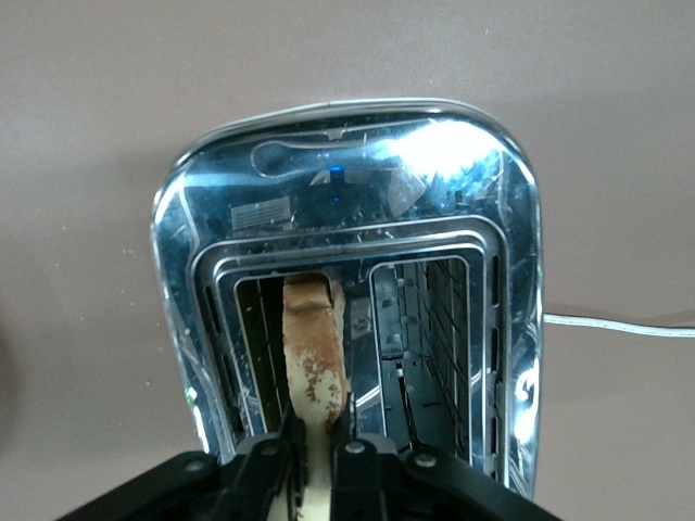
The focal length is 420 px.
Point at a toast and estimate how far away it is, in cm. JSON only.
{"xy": [315, 359], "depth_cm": 13.5}
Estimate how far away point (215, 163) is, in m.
0.148
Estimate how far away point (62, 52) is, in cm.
29.6
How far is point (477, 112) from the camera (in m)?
0.309
